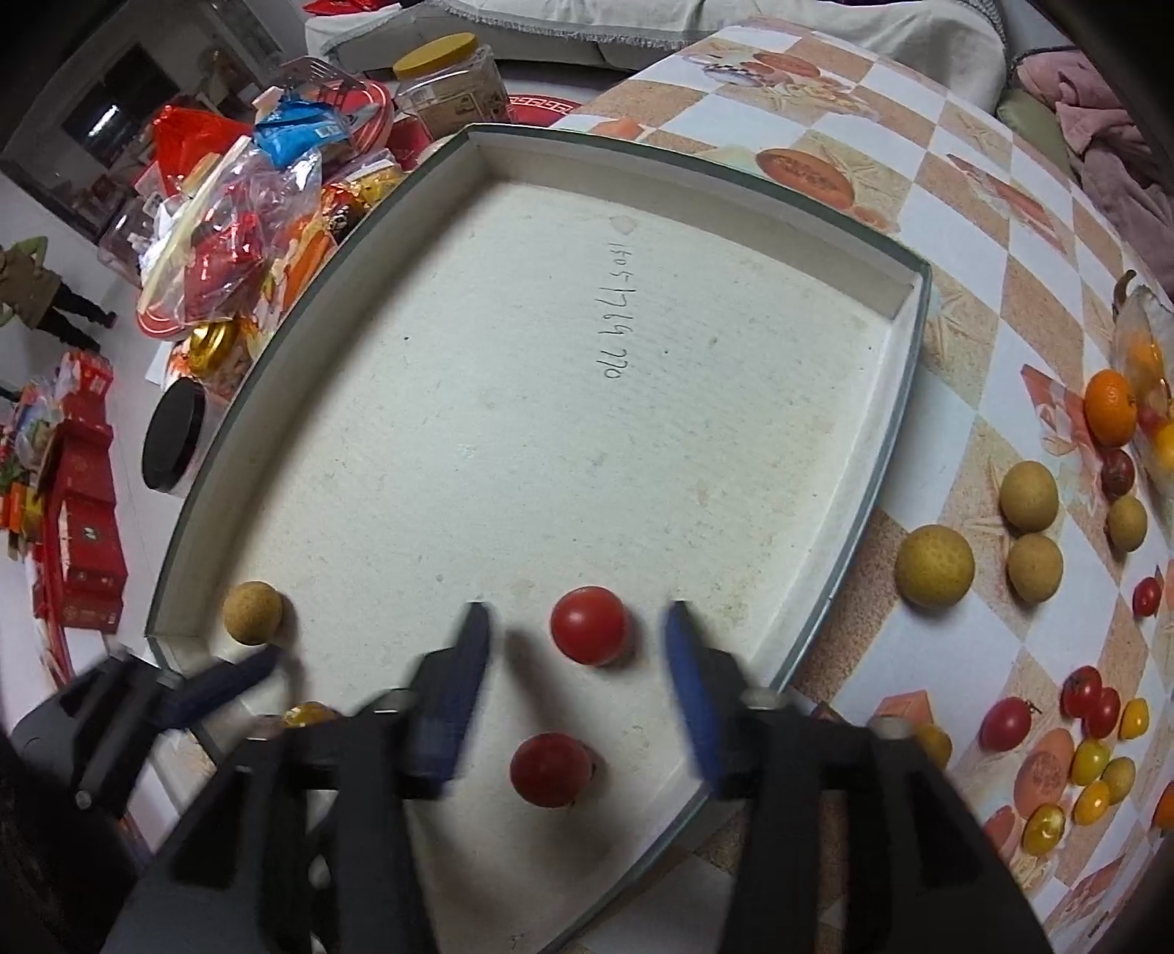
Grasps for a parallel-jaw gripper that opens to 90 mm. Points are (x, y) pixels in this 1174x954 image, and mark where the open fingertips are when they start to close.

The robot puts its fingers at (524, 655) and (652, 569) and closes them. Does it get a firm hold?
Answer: Yes

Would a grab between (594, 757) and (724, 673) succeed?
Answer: No

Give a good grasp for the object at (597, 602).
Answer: [[565, 557], [622, 694]]

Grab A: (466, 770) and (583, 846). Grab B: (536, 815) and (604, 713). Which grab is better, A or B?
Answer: B

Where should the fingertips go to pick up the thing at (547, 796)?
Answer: [[495, 720], [623, 793]]

